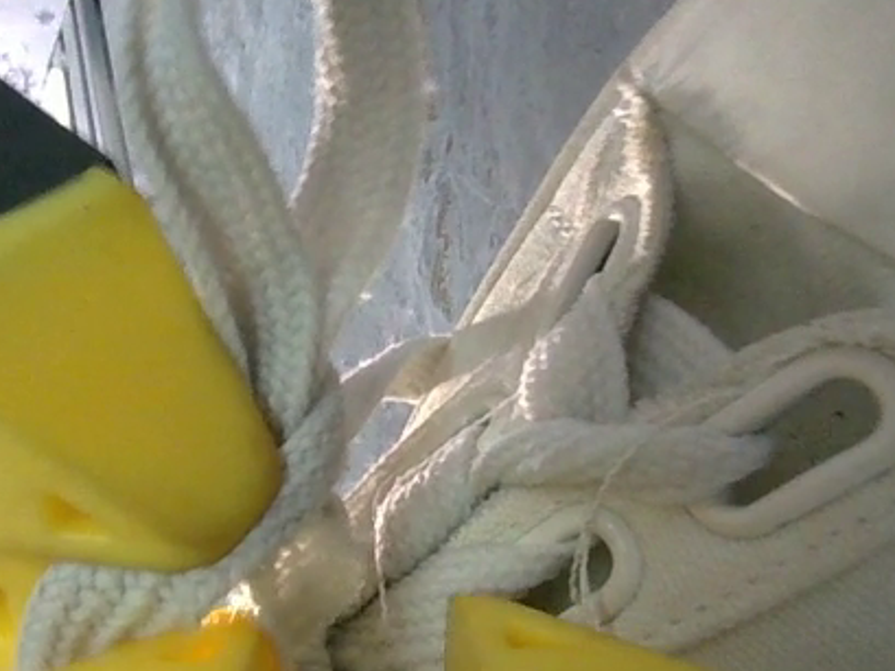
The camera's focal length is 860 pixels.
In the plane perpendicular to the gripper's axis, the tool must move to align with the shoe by 36mm to the right and 27mm up.
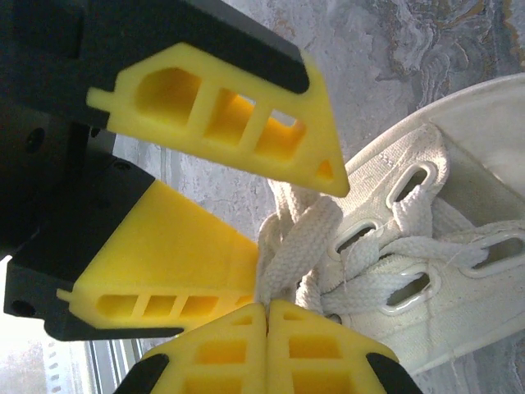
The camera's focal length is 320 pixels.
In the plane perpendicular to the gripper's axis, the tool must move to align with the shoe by 50mm to the right and 6mm up.
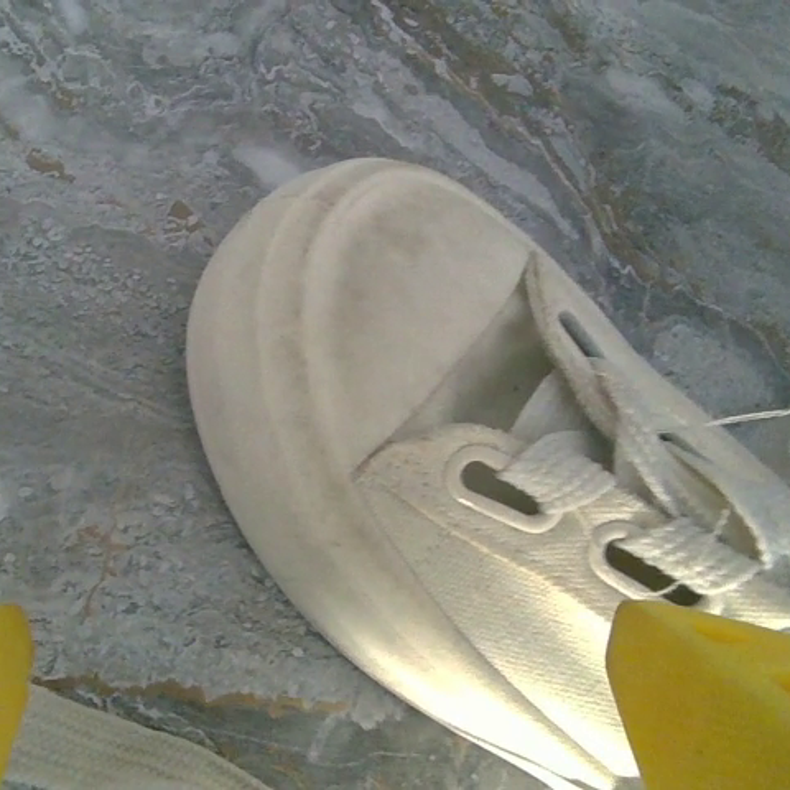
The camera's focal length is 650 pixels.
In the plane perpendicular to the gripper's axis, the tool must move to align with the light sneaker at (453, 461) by 25mm to the right and 8mm up.
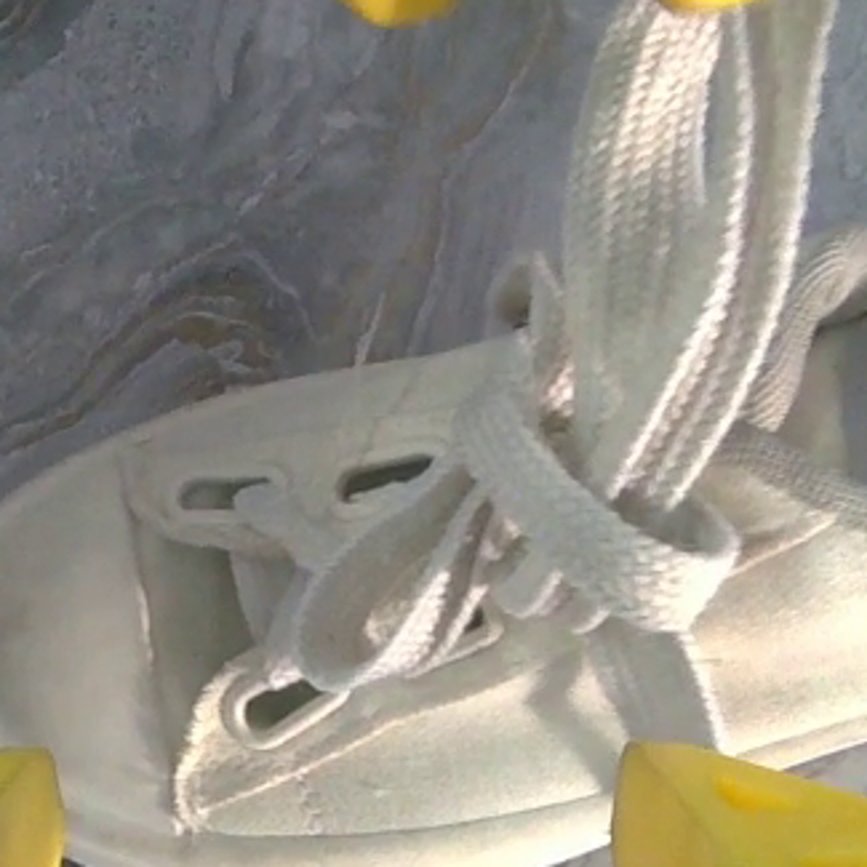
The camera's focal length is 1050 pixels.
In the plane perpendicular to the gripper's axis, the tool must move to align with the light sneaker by 56mm to the right and 3mm up.
